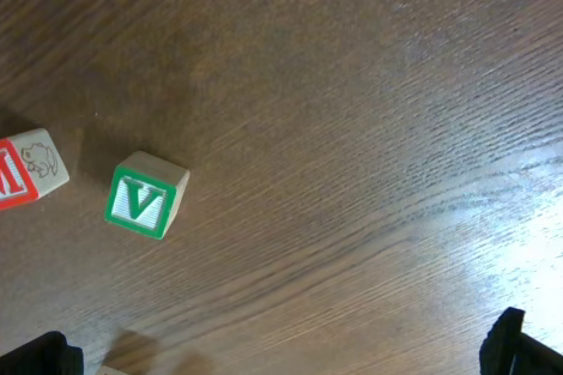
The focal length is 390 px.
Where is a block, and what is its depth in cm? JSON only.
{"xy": [13, 168], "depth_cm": 17.7}
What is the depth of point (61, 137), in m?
0.202
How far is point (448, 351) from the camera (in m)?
0.249
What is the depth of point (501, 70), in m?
0.183
